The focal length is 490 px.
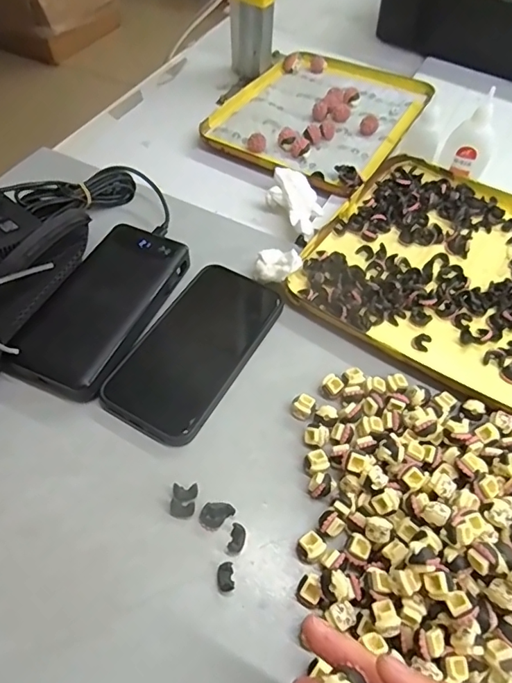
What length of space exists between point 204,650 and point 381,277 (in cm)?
30.9

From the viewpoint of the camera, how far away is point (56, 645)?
0.267 meters

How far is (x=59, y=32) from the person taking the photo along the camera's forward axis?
2102 mm

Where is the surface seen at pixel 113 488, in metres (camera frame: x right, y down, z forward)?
(-0.094, 0.096, 0.322)

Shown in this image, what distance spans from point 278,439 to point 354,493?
63 mm

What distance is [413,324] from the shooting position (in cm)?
40.2

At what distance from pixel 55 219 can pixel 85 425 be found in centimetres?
16.3

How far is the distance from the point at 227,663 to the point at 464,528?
0.149 metres

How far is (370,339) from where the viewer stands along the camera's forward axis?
1.267 feet

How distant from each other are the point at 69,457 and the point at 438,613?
0.805 feet

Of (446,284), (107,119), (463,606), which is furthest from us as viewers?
(107,119)

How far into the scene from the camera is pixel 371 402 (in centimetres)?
35.0

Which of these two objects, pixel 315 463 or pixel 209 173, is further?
pixel 209 173

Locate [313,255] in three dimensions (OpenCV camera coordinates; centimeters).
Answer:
(5.2, -7.7, 43.9)

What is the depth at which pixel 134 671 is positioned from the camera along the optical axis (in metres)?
0.262

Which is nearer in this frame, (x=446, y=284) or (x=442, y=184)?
(x=446, y=284)

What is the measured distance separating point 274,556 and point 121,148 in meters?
0.456

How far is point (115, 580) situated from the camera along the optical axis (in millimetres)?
287

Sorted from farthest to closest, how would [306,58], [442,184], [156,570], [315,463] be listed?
[306,58]
[442,184]
[315,463]
[156,570]

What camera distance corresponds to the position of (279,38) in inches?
27.86

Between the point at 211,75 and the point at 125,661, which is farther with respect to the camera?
the point at 211,75

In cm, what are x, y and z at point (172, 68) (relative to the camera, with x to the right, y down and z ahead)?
(-11.1, -36.2, 65.0)

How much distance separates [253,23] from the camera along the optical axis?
576mm
